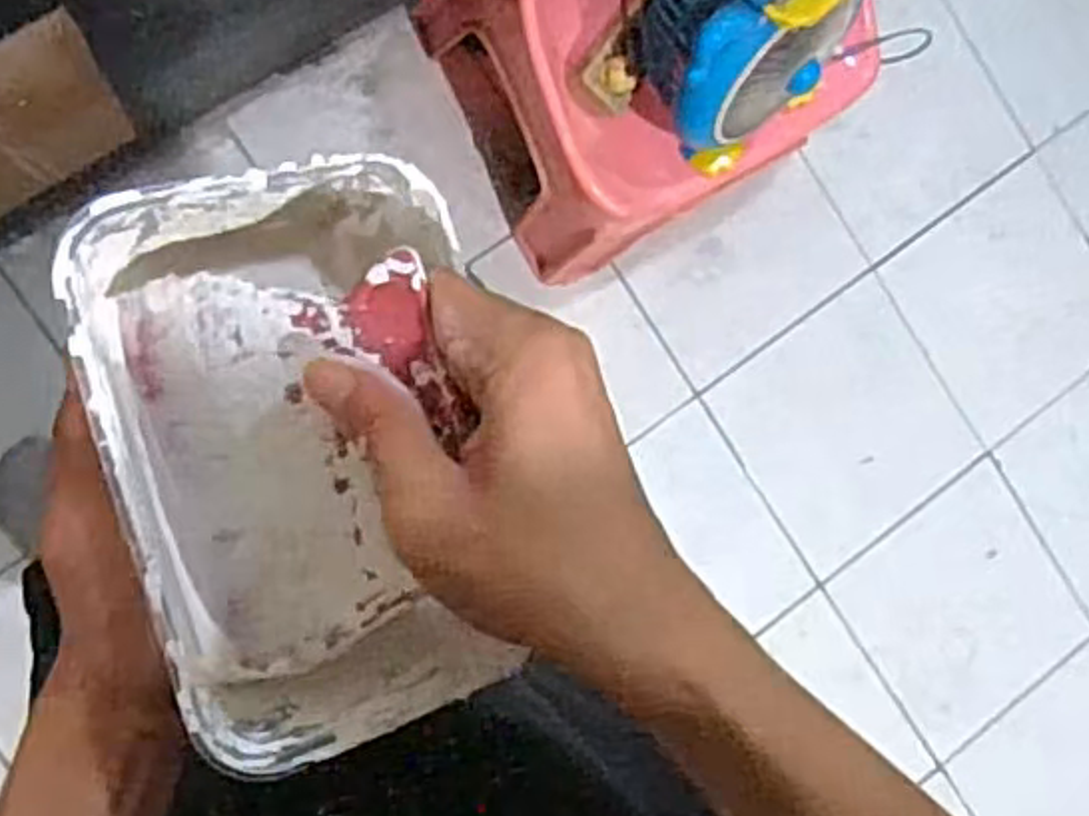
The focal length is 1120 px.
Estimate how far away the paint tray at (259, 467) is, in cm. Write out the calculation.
Opposite edges: (224, 174), (357, 748)
True span ≈ 17.8 cm
Span in the image = √((357 − 224)² + (748 − 174)²) = 589 px
Distance = focal length × true span / span in the image = 1120 × 17.8 / 589 = 33.8 cm
